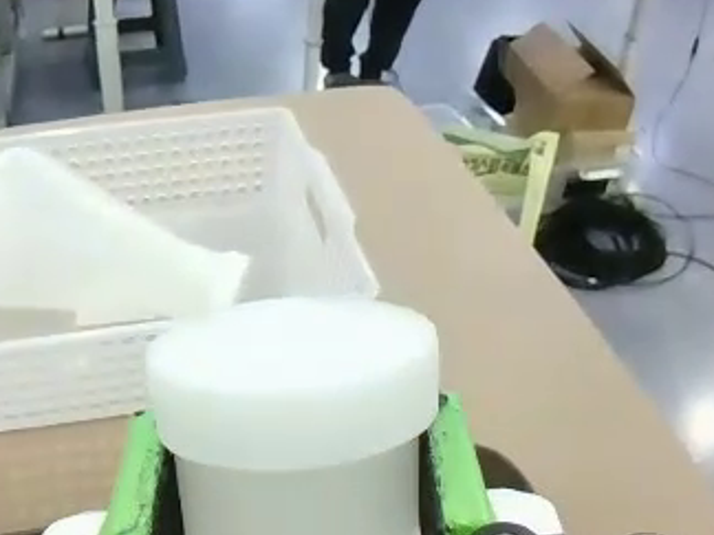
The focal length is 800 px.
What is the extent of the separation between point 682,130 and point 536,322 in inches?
99.77

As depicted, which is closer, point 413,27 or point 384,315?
point 384,315

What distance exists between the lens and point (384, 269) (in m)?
0.548

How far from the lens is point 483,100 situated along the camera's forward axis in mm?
2381

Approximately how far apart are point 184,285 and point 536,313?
23.2 centimetres

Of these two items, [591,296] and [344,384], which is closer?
[344,384]

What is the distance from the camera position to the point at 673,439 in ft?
1.456

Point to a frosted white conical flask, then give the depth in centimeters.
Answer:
(291, 485), 11.8 centimeters

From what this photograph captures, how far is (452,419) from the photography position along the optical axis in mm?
137

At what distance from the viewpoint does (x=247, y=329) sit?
137 millimetres

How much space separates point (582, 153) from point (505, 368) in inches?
69.76

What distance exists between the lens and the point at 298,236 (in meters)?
0.546

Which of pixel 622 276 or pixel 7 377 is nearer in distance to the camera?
pixel 7 377

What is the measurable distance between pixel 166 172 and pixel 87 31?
2.868 metres

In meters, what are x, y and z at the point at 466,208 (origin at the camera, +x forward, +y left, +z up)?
(0.614, -0.085, 0.046)

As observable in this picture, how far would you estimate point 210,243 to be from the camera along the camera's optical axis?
552 millimetres

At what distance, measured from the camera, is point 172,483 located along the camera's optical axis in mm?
126

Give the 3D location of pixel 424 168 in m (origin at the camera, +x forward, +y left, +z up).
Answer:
(0.656, -0.056, 0.082)
